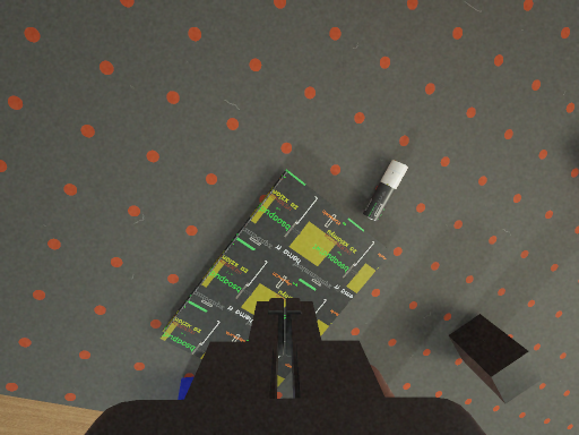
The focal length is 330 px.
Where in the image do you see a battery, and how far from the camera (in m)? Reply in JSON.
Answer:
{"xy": [385, 190], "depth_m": 0.342}

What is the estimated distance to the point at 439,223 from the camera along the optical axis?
38.5 centimetres

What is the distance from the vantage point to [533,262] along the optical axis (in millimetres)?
429

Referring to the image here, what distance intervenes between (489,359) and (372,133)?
0.977 ft

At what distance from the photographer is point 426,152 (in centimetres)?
35.7

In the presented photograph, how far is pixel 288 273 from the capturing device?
1.154ft

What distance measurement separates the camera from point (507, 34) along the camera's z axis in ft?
1.102

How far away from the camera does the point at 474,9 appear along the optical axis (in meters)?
0.323

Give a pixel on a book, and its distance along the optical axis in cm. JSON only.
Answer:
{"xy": [278, 264], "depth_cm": 34.7}

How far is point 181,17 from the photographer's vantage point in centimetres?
27.9

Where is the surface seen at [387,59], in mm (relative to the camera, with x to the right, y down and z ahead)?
(96, -155, 321)

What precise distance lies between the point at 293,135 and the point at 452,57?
18.2 centimetres

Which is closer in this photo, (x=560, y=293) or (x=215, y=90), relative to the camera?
(x=215, y=90)

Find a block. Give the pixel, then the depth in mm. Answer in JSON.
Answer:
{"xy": [495, 358], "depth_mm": 380}

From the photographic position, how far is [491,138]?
14.42 inches

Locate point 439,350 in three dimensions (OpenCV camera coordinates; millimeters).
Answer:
(203, 180, 443)

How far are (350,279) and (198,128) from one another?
22.6cm

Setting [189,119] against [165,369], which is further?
[165,369]

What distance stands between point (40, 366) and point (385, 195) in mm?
406

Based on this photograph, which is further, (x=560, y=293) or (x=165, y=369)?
(x=560, y=293)
